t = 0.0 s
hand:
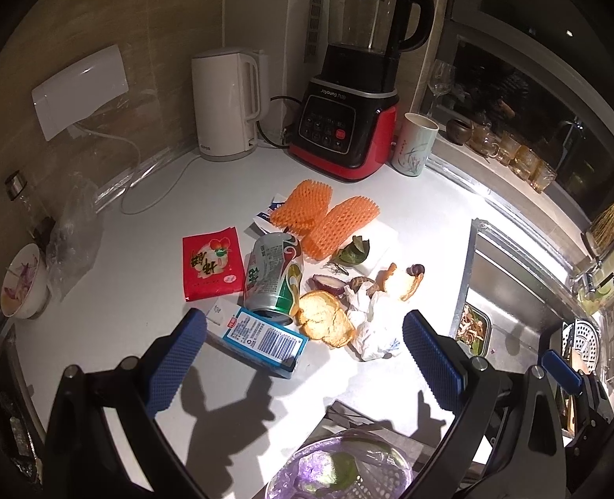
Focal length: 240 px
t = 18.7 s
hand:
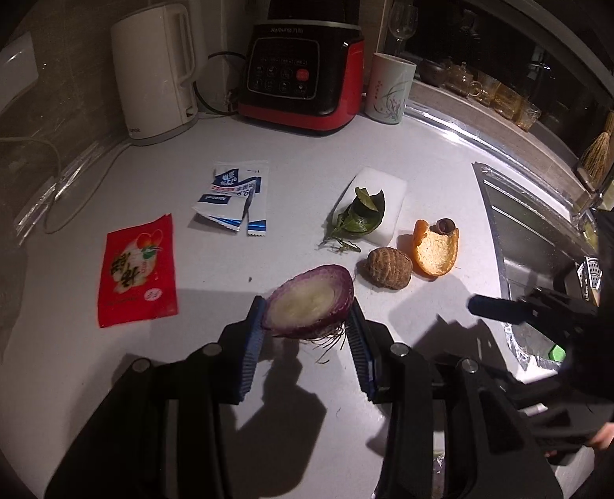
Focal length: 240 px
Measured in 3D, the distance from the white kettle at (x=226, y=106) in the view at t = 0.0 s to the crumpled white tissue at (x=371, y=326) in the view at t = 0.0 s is 47 cm.
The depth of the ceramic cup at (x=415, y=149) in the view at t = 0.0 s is 47 cm.
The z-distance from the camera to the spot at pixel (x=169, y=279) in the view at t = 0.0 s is 32 cm.
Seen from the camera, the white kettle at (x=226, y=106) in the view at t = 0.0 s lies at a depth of 41 cm.
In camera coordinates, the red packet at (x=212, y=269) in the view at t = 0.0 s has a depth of 34 cm.
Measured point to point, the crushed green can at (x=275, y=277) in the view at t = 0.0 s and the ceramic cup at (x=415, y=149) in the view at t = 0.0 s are 43 cm apart.
